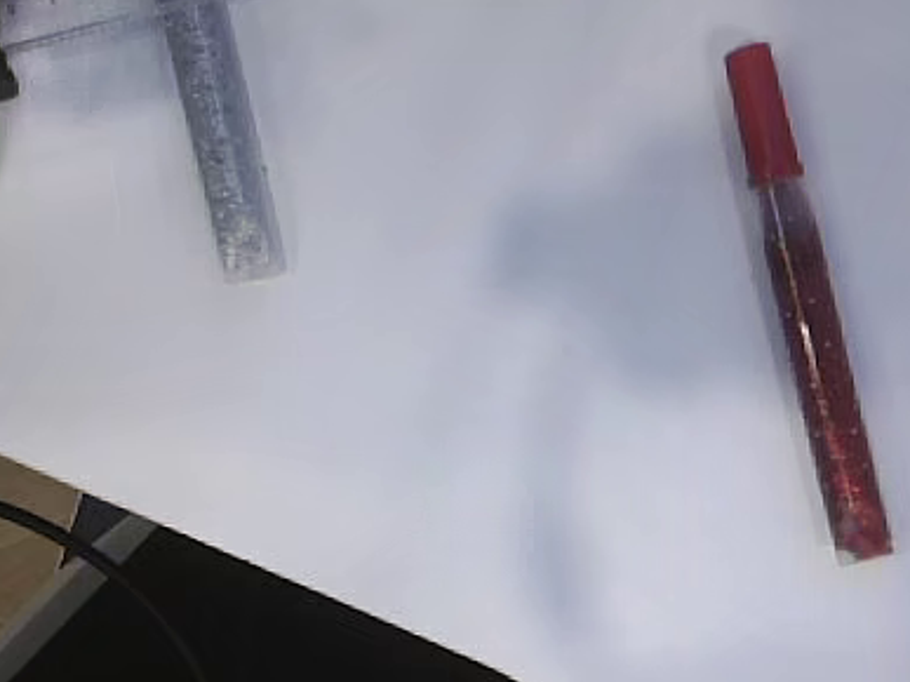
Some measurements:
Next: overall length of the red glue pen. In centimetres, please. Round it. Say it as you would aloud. Thirteen centimetres
